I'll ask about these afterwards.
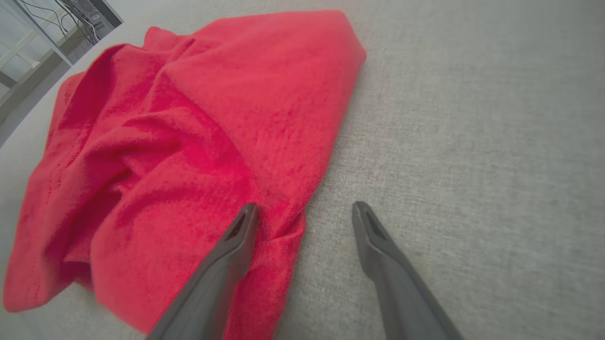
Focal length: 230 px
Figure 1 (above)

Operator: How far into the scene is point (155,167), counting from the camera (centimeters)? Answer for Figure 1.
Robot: 11.7 centimeters
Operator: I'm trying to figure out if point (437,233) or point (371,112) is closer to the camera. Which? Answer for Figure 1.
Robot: point (437,233)
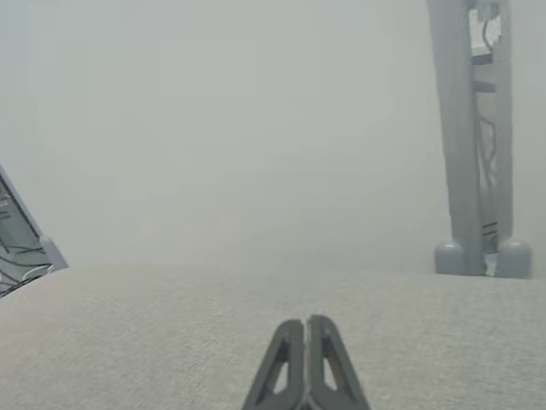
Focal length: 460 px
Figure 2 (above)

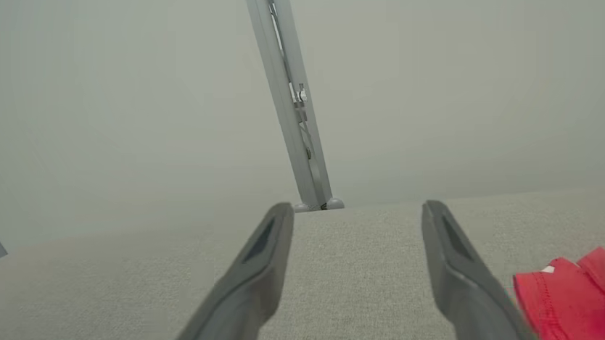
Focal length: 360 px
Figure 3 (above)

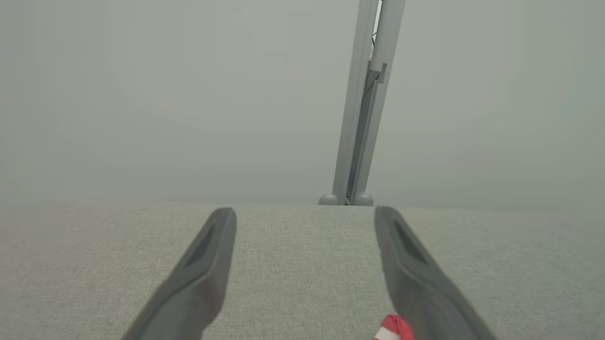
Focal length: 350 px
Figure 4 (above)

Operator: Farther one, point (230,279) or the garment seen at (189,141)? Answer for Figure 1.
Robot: the garment seen at (189,141)
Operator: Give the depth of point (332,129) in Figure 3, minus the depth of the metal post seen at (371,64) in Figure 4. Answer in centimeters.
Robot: 10.7 centimeters
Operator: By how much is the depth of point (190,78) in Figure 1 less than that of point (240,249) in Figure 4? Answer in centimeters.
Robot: 21.4 centimeters
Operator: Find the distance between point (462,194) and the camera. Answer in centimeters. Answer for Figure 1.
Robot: 9.0 centimeters
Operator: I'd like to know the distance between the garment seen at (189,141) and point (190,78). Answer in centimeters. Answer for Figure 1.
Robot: 2.9 centimeters
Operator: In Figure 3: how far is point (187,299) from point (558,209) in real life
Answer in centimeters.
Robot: 42.0 centimeters
